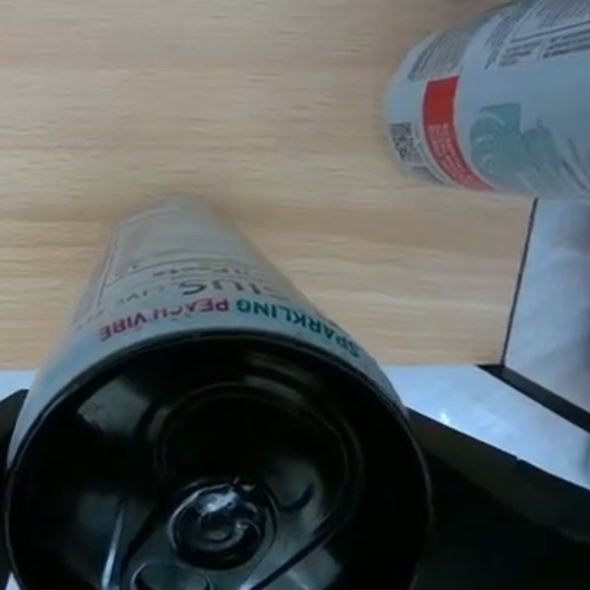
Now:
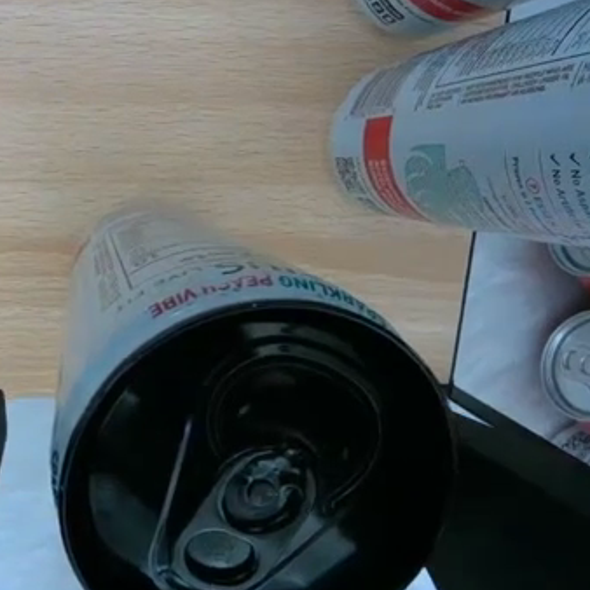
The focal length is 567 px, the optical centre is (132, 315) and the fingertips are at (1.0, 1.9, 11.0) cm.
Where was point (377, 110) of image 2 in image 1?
[442, 71]
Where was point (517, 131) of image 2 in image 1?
out of view
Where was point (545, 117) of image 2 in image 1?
out of view
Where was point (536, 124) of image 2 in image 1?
out of view
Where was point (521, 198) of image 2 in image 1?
out of view
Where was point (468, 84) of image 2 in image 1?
[552, 36]
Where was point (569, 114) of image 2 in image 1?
out of view
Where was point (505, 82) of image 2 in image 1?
out of view
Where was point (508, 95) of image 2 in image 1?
out of view
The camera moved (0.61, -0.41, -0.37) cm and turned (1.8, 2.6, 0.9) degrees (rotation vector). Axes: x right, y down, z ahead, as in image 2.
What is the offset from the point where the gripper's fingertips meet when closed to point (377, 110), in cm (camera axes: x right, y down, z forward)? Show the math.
In image 1: (442, 71)
Lens distortion: small
Without the rotation = (442, 71) rotated by (-1.8, -2.6, -0.9) degrees = (402, 93)
Parallax in x = 402 - 377 = 25 px
Pixels from centre = 402 - 132 = 270 px
Depth = (focal length * move right - pixels from centre * move ahead) / parallax = (567 * 0.61 - 270 * (-0.37)) / 25 = (345.87 - (-99.9)) / 25 = 445.77 / 25 = 17.8 cm
Right of the camera = (x - centre x) * depth / focal length = (377 - 132) * 17.8 / 567 = 7.7 cm
Down from the camera = (y - centre y) * depth / focal length = (110 - 315) * 17.8 / 567 = -6.4 cm
Offset = (right, down, depth) - fingertips = (7.7, -6.4, 17.8) - (1.0, 1.9, 11.0) = (6.7, -8.3, 6.8) cm
Is that point where the fingertips would close? no
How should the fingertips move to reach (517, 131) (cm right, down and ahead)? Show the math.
In image 1: out of view, so can't triangulate
Depth by eye ≈ 12.2 cm
Right of the camera = (x - centre x) * depth / focal length = (517 - 132) * 12.2 / 567 = 8.3 cm
Down from the camera = (y - centre y) * depth / focal length = (131 - 315) * 12.2 / 567 = -4.0 cm
Offset = (right, down, depth) - fingertips = (8.3, -4.0, 12.2) - (1.0, 1.9, 11.0) = (7.3, -5.9, 1.2) cm
Is that point where the fingertips would close? no
